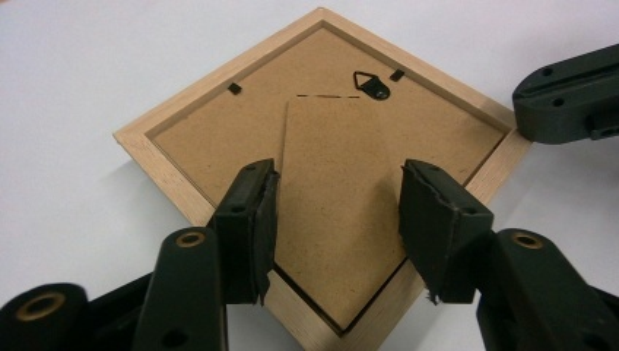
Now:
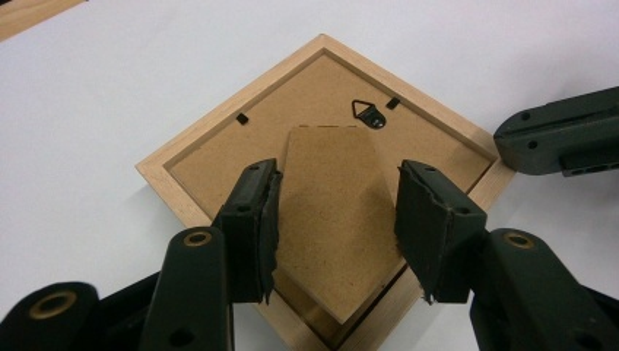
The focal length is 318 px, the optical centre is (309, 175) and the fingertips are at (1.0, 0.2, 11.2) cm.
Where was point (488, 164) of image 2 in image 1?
[501, 136]
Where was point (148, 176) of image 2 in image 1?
[127, 144]
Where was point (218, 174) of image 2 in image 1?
[207, 144]
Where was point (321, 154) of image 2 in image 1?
[322, 134]
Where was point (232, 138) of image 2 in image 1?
[224, 108]
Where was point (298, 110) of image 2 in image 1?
[296, 81]
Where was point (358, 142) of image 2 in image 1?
[361, 119]
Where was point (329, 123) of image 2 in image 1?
[329, 93]
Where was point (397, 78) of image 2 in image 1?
[402, 50]
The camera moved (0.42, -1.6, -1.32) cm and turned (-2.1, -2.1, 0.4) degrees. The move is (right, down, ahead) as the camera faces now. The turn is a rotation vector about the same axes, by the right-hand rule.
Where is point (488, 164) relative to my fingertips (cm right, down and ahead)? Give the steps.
In image 1: (501, 136)
Lens distortion: small
Corrected for the turn = (501, 136) rotated by (2.1, 2.1, -0.4) degrees = (518, 122)
Disparity in y = 122 - 164 = -42 px
Pixels from centre = 122 - 175 = -53 px
Depth = (focal length · move down - pixels from centre · move ahead) / disparity = (318 · (-1.6) - (-53) · (-1.32)) / (-42) = (-508.8 - 69.96) / (-42) = -578.76 / (-42) = 13.8 cm
Right of the camera = (x - centre x) · depth / focal length = (488 - 309) · 13.8 / 318 = 7.8 cm
Down from the camera = (y - centre y) · depth / focal length = (164 - 175) · 13.8 / 318 = -0.5 cm
Offset = (right, down, depth) - fingertips = (7.8, -0.5, 13.8) - (1.0, 0.2, 11.2) = (6.8, -0.7, 2.6) cm
Would the fingertips close on that exact spot? no
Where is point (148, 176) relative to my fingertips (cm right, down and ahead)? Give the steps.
In image 1: (127, 144)
Lens distortion: small
Corrected for the turn = (127, 144) rotated by (2.1, 2.1, -0.4) degrees = (141, 134)
Disparity in y = 134 - 176 = -42 px
Pixels from centre = 134 - 175 = -41 px
Depth = (focal length · move down - pixels from centre · move ahead) / disparity = (318 · (-1.6) - (-41) · (-1.32)) / (-42) = (-508.8 - 54.12) / (-42) = -562.92 / (-42) = 13.4 cm
Right of the camera = (x - centre x) · depth / focal length = (148 - 309) · 13.4 / 318 = -6.8 cm
Down from the camera = (y - centre y) · depth / focal length = (176 - 175) · 13.4 / 318 = 0.0 cm
Offset = (right, down, depth) - fingertips = (-6.8, 0.0, 13.4) - (1.0, 0.2, 11.2) = (-7.8, -0.2, 2.2) cm
Would the fingertips close on that exact spot? no
